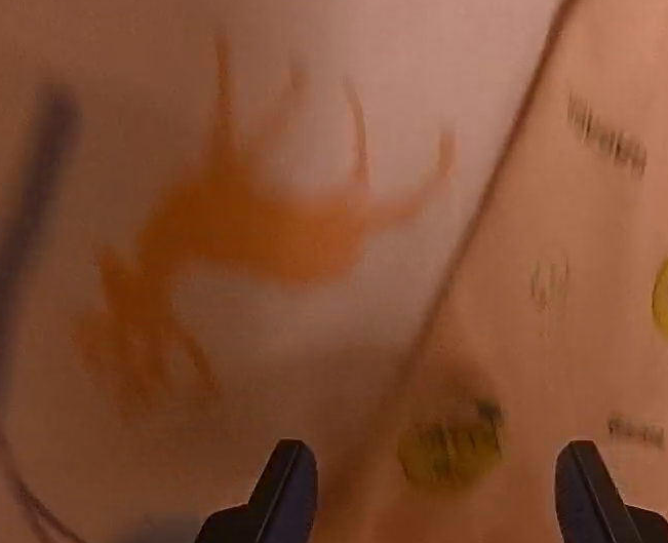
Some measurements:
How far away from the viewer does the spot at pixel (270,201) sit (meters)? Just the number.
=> 0.119
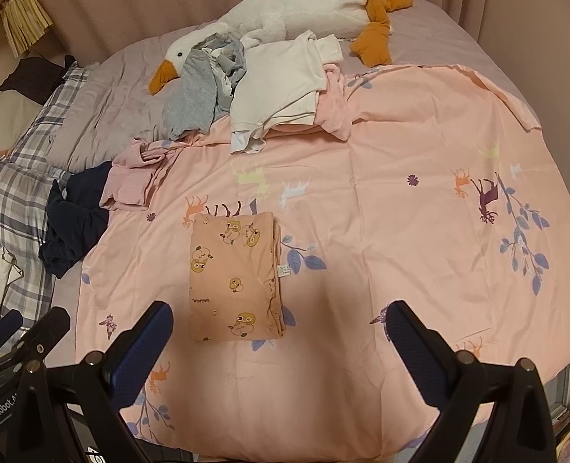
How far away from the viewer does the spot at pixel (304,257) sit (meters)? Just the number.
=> 0.456
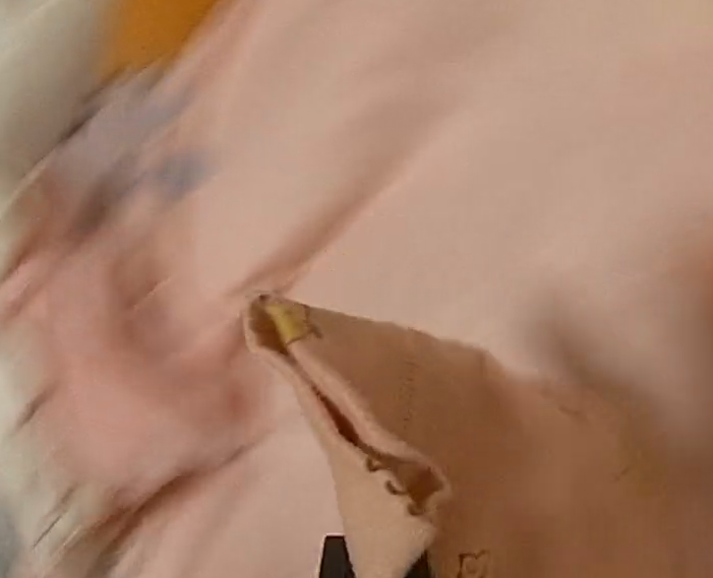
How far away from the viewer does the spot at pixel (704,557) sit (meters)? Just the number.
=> 0.192
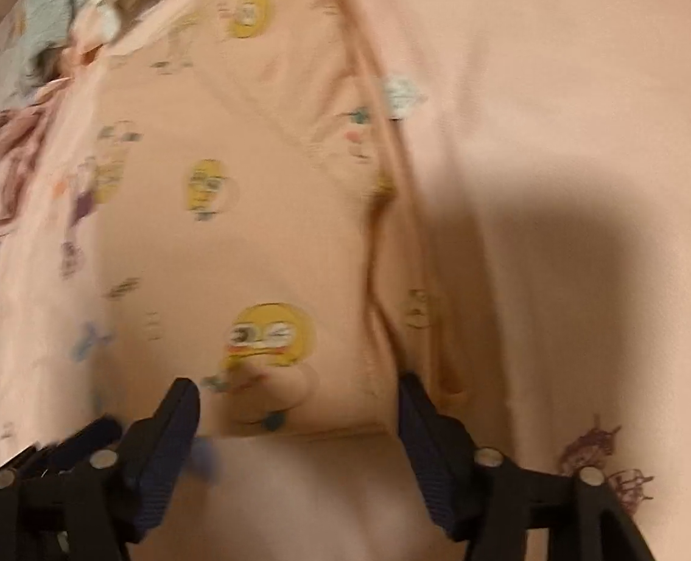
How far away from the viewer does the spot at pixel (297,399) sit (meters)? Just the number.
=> 0.135
